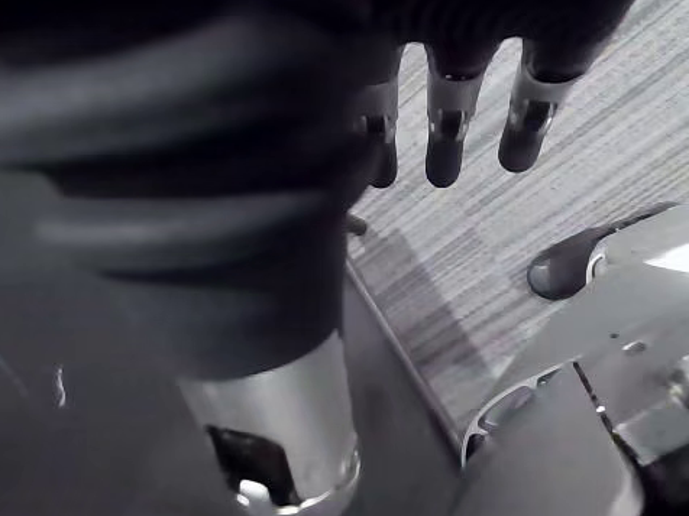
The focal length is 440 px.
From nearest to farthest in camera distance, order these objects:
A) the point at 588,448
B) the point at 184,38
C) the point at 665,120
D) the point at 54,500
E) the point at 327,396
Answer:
1. the point at 184,38
2. the point at 327,396
3. the point at 588,448
4. the point at 54,500
5. the point at 665,120

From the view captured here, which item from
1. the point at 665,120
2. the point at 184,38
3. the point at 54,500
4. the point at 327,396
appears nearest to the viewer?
the point at 184,38

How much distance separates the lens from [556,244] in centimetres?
57.7

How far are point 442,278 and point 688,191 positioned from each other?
1.087 feet

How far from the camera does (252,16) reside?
1.63 inches

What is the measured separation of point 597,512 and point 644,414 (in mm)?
30

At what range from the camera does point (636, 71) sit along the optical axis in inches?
21.80

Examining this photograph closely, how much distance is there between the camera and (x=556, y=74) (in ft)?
0.32

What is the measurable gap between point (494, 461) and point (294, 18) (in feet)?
0.40

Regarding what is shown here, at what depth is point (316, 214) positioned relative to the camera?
5.8 centimetres

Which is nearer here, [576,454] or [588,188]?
[576,454]

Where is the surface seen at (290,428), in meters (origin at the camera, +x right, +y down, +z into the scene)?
(-0.009, 0.029, 0.073)

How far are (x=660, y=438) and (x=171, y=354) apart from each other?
10.2cm

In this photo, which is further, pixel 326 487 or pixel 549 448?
pixel 549 448

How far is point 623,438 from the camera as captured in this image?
0.313 feet

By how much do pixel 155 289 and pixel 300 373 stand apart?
0.03 metres

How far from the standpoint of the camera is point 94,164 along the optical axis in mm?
50

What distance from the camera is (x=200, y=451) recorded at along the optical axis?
188 mm

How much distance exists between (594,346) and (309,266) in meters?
0.12

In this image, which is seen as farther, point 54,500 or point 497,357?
point 497,357

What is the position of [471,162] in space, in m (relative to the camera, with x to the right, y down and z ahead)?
(0.188, -0.141, 0.641)

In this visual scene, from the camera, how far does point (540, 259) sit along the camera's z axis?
58.2 cm

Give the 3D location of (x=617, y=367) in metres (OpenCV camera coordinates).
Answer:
(0.079, 0.032, 0.120)
